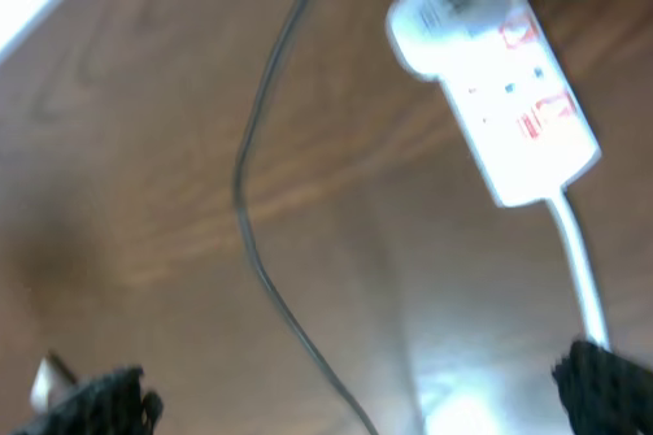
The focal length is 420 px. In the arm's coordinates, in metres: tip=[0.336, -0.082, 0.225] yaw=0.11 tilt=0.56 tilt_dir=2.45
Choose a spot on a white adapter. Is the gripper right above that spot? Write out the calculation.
White adapter: at (470, 43)
Going straight down, the gripper lands at: (464, 268)
Offset right in the image ≈ 0.005 m
Offset up in the image ≈ 0.149 m
Image right, in the arm's axes = (cos(yaw), sin(yaw)) = (cos(0.11), sin(0.11)) = (0.994, 0.110)
Image up, in the arm's axes = (-sin(yaw), cos(yaw)) = (-0.110, 0.994)
Move = offset right · image right + offset up · image up = 0.005 · (0.994, 0.110) + 0.149 · (-0.110, 0.994) = (-0.011, 0.149) m
Target = tip + move = (0.336, -0.082) + (-0.011, 0.149) = (0.325, 0.067) m
Distance to move = √((-0.011)² + 0.149²) = 0.149 m
Lined up (within 0.02 m)? 0.149 ≥ 0.02, so no
